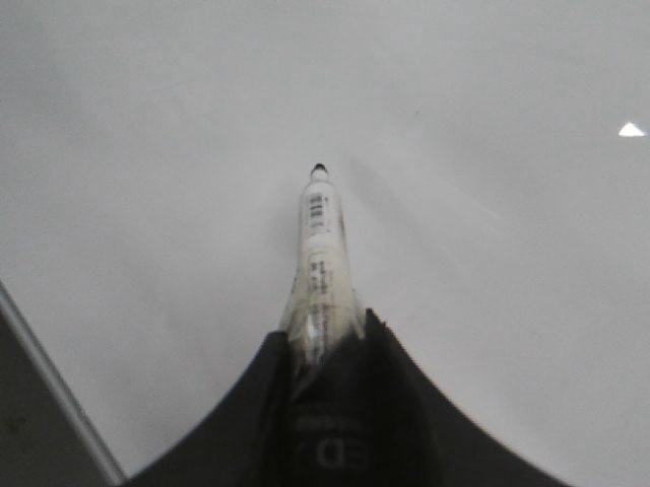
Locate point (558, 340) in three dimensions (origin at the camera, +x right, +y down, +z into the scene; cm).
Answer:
(9.4, 4.3, 20.0)

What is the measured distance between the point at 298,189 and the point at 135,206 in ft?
0.393

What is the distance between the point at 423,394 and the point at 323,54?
7.52 inches

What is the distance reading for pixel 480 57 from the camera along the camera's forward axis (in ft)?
0.683

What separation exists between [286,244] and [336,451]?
19.2 cm

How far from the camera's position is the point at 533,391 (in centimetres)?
20.6

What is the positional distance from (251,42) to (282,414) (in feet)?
0.717

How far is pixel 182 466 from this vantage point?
68mm

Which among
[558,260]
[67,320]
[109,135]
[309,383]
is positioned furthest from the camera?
[67,320]

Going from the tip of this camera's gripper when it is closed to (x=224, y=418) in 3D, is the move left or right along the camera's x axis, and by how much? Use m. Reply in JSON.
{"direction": "left", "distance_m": 0.019}

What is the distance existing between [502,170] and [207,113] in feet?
0.522

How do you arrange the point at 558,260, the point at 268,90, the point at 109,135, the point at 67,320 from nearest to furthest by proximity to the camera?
1. the point at 558,260
2. the point at 268,90
3. the point at 109,135
4. the point at 67,320

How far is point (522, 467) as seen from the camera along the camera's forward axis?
0.222 ft

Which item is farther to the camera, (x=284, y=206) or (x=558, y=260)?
(x=284, y=206)

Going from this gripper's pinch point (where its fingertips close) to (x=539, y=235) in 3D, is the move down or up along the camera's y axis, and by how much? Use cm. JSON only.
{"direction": "up", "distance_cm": 3.0}

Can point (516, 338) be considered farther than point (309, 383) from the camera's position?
Yes

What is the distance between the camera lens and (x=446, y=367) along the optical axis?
0.224 m

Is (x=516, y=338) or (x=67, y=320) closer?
(x=516, y=338)

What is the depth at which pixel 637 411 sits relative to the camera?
18.9 centimetres

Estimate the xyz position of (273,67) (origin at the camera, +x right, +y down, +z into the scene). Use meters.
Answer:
(-0.024, -0.083, 0.252)

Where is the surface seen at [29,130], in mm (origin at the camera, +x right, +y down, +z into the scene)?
(-200, -70, 346)

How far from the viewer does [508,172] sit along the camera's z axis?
0.672 ft

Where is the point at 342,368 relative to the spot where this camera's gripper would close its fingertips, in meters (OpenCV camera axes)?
(0.001, -0.006, -0.023)

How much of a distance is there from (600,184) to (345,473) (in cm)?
16.5

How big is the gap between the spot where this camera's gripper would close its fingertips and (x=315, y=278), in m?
0.023

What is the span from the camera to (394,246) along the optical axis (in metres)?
0.232

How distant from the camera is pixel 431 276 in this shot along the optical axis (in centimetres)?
22.4
